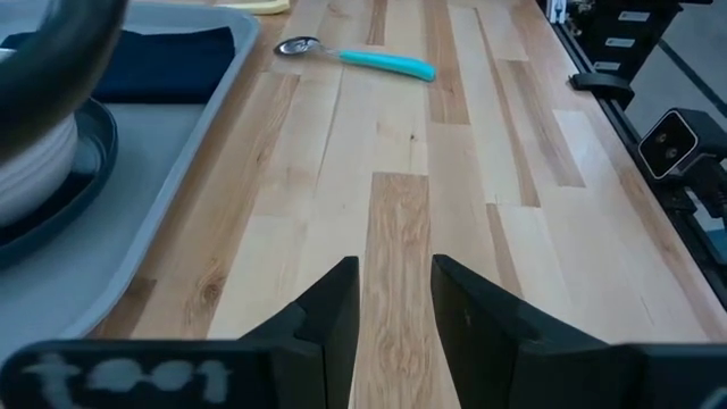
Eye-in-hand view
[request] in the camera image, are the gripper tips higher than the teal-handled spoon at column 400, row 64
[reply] No
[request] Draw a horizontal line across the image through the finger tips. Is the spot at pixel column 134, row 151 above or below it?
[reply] Above
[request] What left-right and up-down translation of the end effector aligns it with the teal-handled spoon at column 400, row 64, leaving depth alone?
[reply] Right by 26 mm / up by 68 mm
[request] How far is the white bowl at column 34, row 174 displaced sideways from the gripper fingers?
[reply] Left by 207 mm
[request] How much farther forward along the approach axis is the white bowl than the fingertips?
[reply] 113 mm
